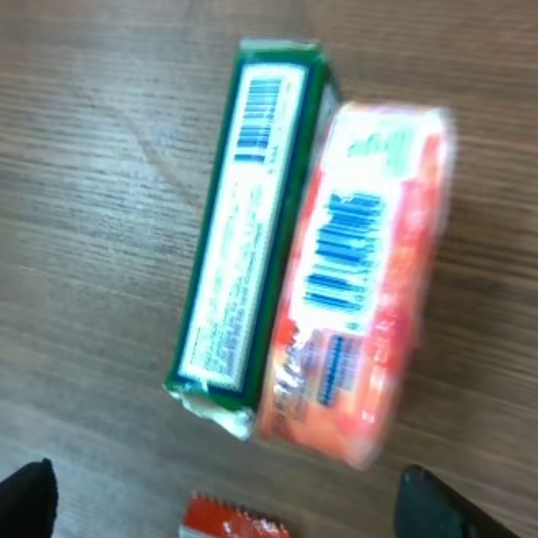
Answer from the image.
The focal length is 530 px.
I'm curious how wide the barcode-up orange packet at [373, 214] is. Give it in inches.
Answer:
1.1
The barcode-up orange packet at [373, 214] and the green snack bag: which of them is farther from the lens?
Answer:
green snack bag
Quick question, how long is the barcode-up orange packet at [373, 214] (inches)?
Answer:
2.8
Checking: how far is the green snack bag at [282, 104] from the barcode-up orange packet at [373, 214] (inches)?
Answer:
1.7
